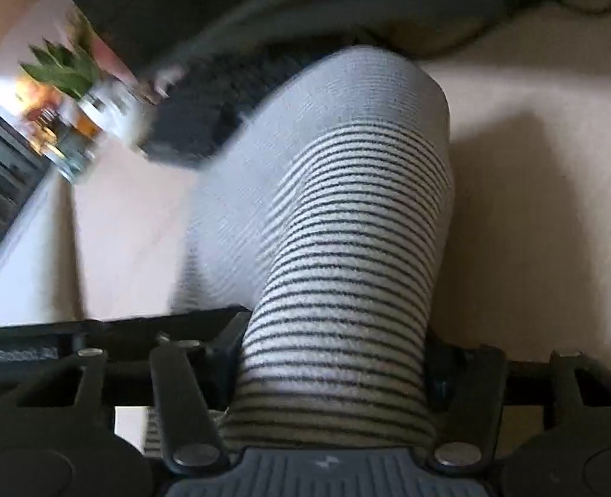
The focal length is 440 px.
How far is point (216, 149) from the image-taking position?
42.5 centimetres

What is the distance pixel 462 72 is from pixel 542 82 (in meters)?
0.070

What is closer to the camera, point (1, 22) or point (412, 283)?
point (412, 283)

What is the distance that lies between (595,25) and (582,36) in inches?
0.56

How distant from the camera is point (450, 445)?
62 mm

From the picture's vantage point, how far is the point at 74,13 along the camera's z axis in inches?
43.26

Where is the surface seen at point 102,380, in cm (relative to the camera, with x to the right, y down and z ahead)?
(-4.0, 2.7, 8.0)

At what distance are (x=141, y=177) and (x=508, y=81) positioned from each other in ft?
1.849

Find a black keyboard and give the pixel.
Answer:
[227,102]

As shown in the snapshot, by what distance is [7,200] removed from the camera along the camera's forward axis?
2.061 metres

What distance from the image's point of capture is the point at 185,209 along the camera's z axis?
0.467 meters

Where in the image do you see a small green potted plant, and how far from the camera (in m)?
(63, 72), 1.021 m

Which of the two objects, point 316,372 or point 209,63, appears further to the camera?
point 209,63

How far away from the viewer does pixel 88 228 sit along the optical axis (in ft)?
2.362

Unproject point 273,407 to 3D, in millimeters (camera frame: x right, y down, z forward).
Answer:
(-7, 34, 92)

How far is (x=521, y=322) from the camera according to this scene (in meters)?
0.170

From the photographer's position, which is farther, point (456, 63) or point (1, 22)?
point (1, 22)

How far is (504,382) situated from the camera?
8.0 cm

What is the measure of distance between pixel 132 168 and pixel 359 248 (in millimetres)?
698
